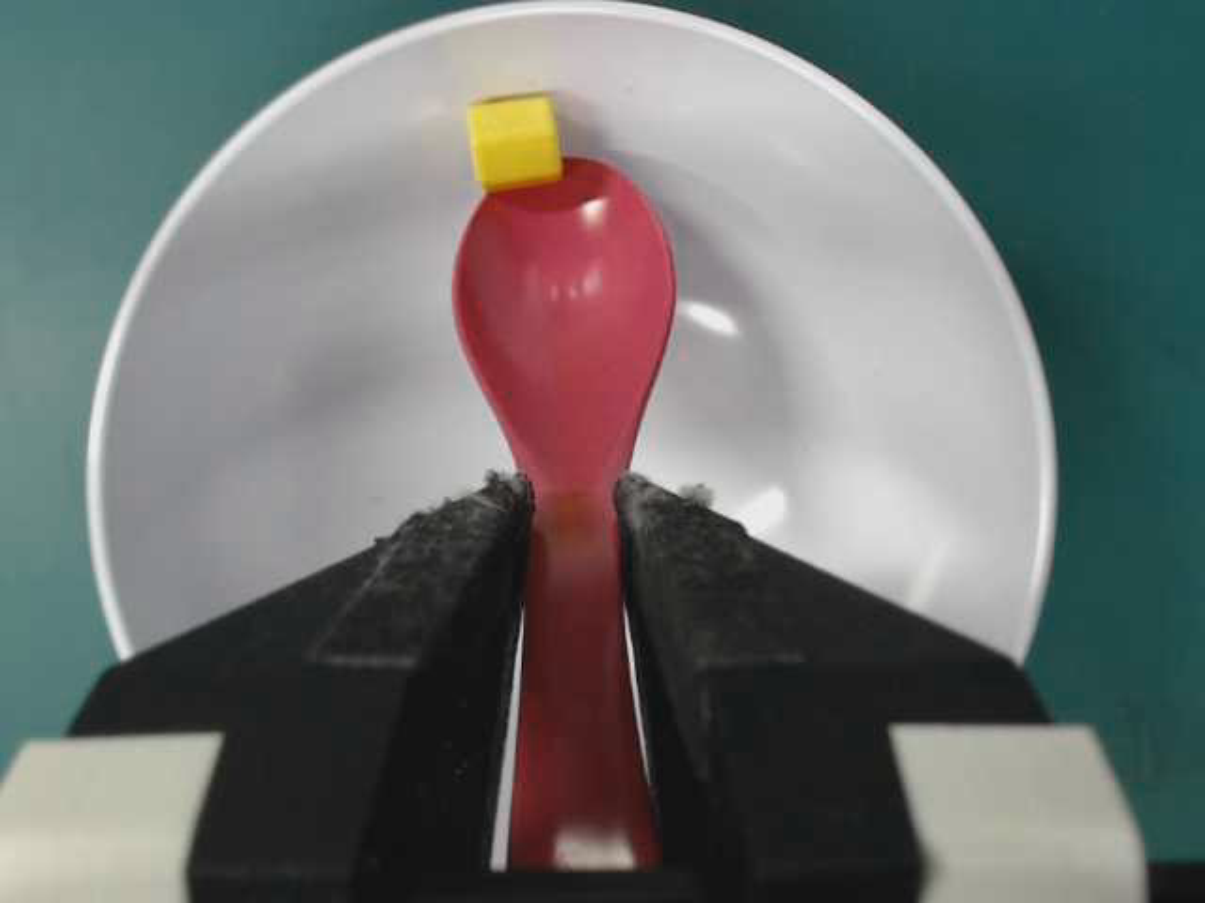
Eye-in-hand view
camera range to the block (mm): 210
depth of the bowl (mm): 229
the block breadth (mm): 16
